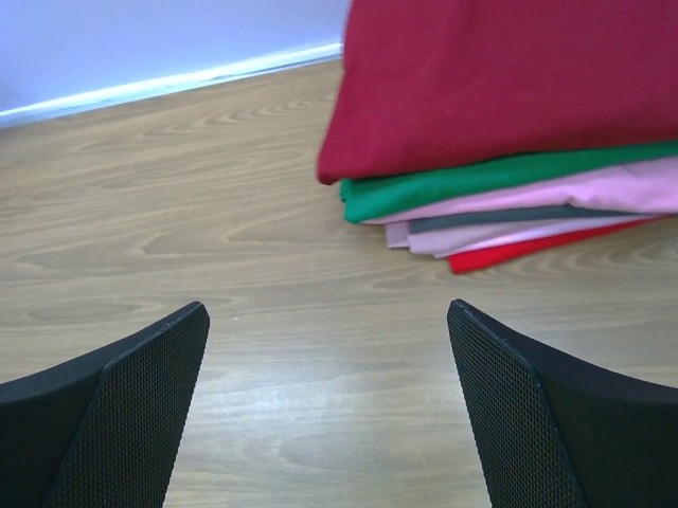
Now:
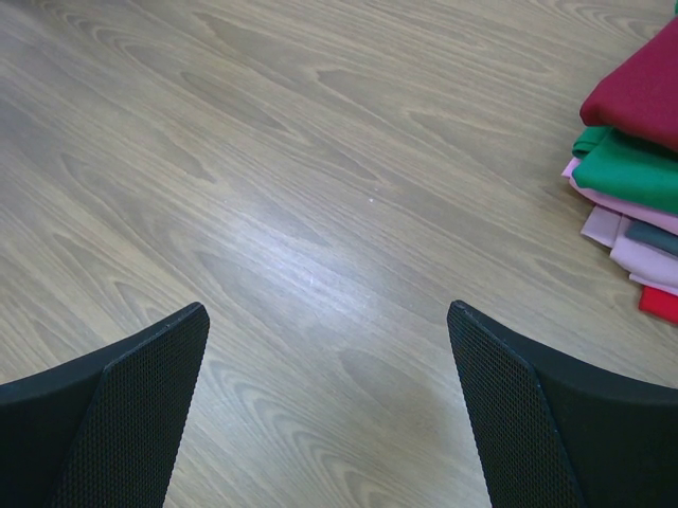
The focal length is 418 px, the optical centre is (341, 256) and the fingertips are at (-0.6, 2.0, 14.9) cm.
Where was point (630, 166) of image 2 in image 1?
[371, 195]
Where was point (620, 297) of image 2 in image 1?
[439, 274]
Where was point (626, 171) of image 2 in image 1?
[371, 199]
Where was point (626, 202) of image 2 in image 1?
[389, 216]
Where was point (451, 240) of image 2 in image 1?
[308, 310]
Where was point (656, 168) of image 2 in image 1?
[386, 187]
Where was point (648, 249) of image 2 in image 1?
[428, 233]
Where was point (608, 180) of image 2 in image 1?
[364, 211]
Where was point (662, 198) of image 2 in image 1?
[401, 203]
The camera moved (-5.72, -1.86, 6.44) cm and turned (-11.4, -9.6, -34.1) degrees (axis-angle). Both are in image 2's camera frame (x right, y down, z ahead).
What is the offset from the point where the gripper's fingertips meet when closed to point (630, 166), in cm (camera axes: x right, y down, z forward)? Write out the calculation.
Same point in image 1: (371, 195)
Lens distortion: small
With the camera's turn undone = (371, 195) rotated by (11.4, 9.6, 34.1) degrees = (499, 159)
Shift in x = 499 - 630 = -131 px
Pixels from centre = 499 - 341 = 158 px
Depth = (focal length * move right - pixels from centre * move ahead) / shift = (418 * (-5.72) - 158 * 6.44) / (-131) = (-2390.96 - 1017.52) / (-131) = -3408.48 / (-131) = 26.0 cm
Right of the camera ≈ 18.3 cm
Down from the camera ≈ -5.7 cm
Offset = (right, down, depth) - fingertips = (18.3, -5.7, 26.0) - (-0.6, 2.0, 14.9) = (18.9, -7.7, 11.1) cm
Between the fingers? no
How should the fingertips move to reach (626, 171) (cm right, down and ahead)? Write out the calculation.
Same point in image 1: (371, 199)
Lens distortion: small
With the camera's turn undone = (371, 199) rotated by (11.4, 9.6, 34.1) degrees = (496, 163)
Shift in x = 496 - 626 = -130 px
Pixels from centre = 496 - 341 = 155 px
Depth = (focal length * move right - pixels from centre * move ahead) / shift = (418 * (-5.72) - 155 * 6.44) / (-130) = (-2390.96 - 998.2) / (-130) = -3389.16 / (-130) = 26.1 cm
Right of the camera ≈ 18.1 cm
Down from the camera ≈ -5.4 cm
Offset = (right, down, depth) - fingertips = (18.1, -5.4, 26.1) - (-0.6, 2.0, 14.9) = (18.7, -7.4, 11.2) cm
Between the fingers? no
